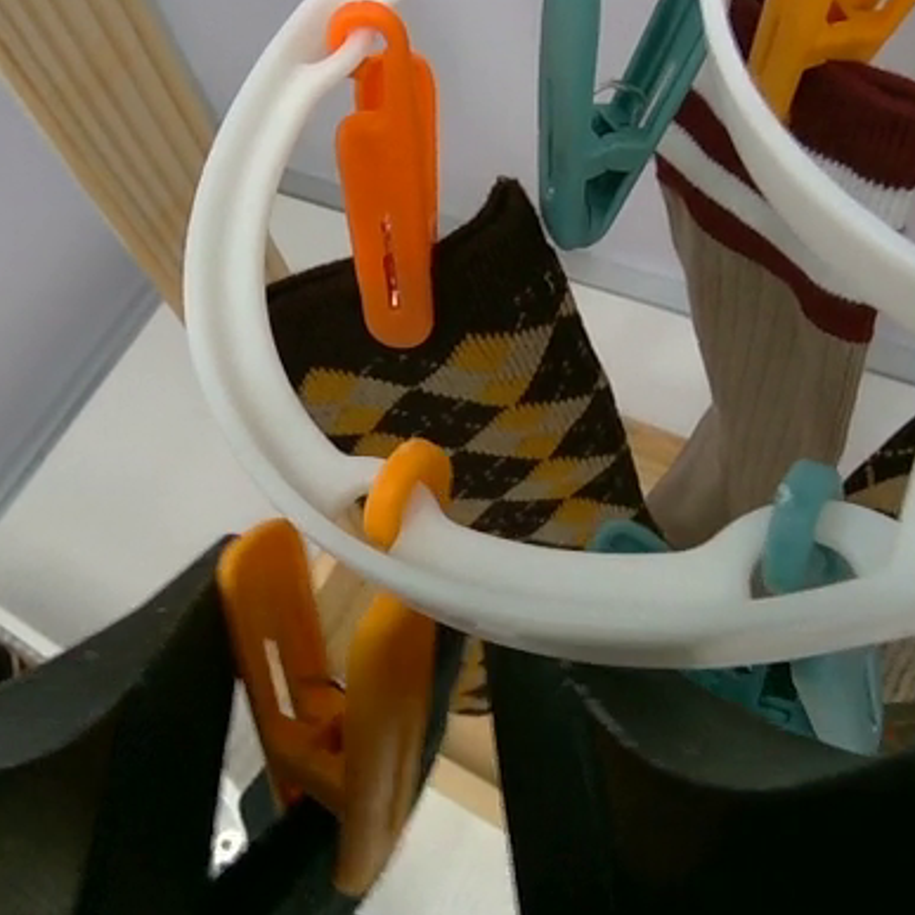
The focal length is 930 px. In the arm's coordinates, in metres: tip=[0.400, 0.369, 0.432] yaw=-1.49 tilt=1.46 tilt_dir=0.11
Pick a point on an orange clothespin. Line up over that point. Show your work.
Orange clothespin: pixel (386, 140)
Spot straight below the gripper: (359, 551)
Offset right in the image ≈ 0.014 m
Offset up in the image ≈ 0.051 m
Image right, in the arm's axes = (cos(yaw), sin(yaw)) = (cos(-1.49), sin(-1.49)) = (0.081, -0.997)
Image up, in the arm's axes = (-sin(yaw), cos(yaw)) = (0.997, 0.081)
Move = offset right × image right + offset up × image up = 0.014 × (0.081, -0.997) + 0.051 × (0.997, 0.081) = (0.052, -0.010) m
Goal = tip + move = (0.400, 0.369) + (0.052, -0.010) = (0.452, 0.359) m
Distance to move = √(0.052² + (-0.010)²) = 0.053 m
Lined up to begin with (within 0.02 m)? 0.053 ≥ 0.02, so no
